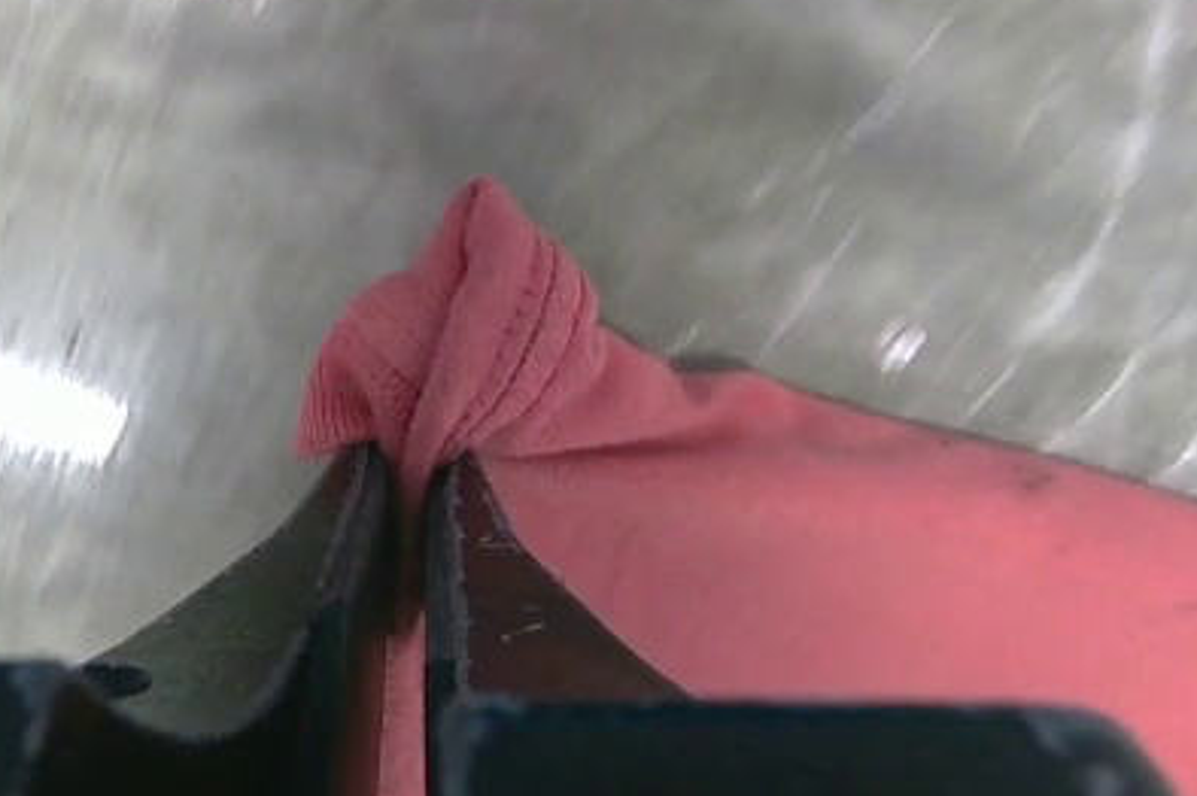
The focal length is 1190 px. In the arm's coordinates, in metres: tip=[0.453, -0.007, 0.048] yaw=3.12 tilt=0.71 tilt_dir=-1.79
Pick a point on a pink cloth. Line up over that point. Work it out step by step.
Pink cloth: pixel (782, 545)
Spot straight below the gripper: (404, 435)
Offset right in the picture ~ 0.058 m
Offset up in the picture ~ -0.021 m
Picture right, in the arm's axes = (cos(yaw), sin(yaw)) = (cos(3.12), sin(3.12)) = (-1.000, 0.022)
Picture up, in the arm's axes = (-sin(yaw), cos(yaw)) = (-0.022, -1.000)
Move = offset right * picture right + offset up * picture up = 0.058 * (-1.000, 0.022) + (-0.021) * (-0.022, -1.000) = (-0.058, 0.022) m
New position = tip + move = (0.453, -0.007) + (-0.058, 0.022) = (0.395, 0.015) m
Length of the move = sqrt((-0.058)**2 + 0.022**2) = 0.062 m
Lined up already (within 0.02 m)? 0.062 >= 0.02, so no
